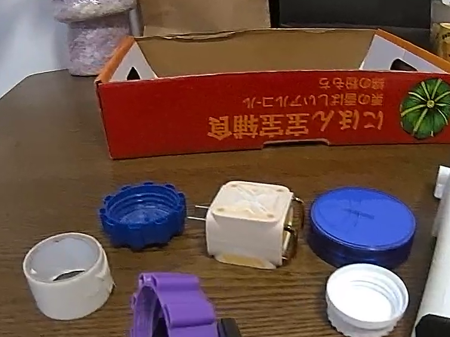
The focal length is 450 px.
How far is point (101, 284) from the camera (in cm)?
23.0
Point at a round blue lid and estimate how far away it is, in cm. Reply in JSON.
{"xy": [354, 218], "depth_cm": 25.4}
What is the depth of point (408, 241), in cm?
23.5
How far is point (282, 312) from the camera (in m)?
0.221
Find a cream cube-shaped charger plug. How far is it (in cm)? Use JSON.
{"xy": [251, 218], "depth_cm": 23.5}
